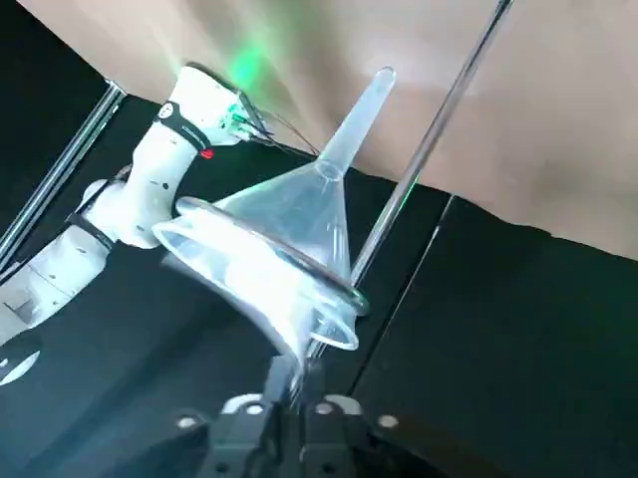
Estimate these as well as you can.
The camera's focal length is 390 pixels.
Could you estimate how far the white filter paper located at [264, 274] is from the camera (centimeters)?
12.6 cm.
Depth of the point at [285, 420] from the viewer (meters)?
0.129 m.
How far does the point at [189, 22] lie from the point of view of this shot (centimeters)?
68.0 cm.
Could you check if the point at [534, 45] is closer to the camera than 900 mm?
Yes.
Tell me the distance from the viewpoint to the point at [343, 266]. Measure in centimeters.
14.4 cm.
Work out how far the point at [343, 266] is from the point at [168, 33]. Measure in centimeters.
80.9 cm.
